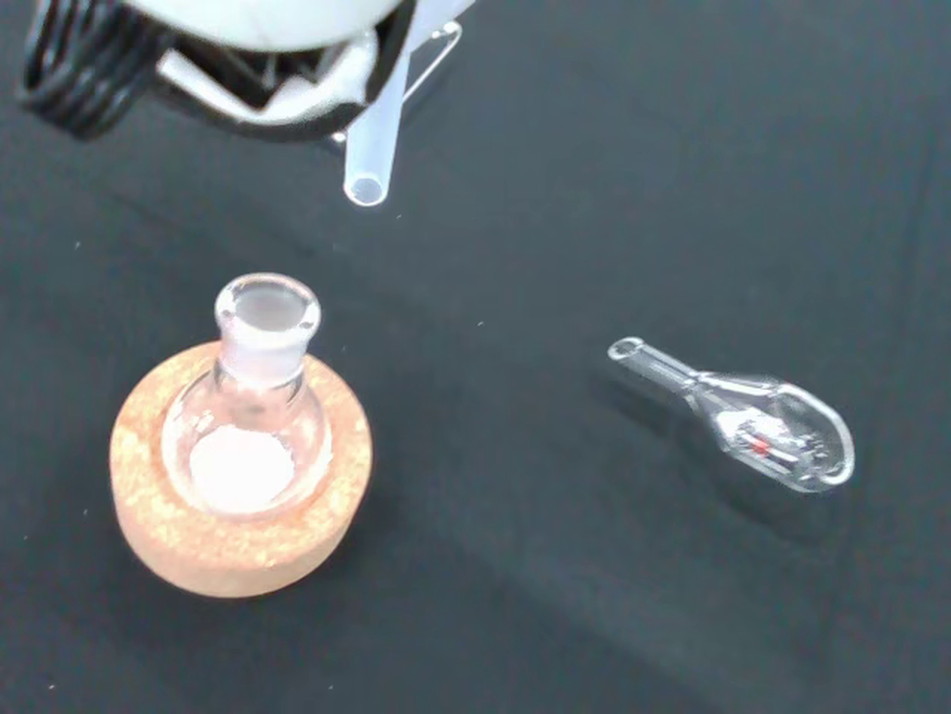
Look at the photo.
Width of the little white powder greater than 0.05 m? no
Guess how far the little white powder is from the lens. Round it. 0.27 m
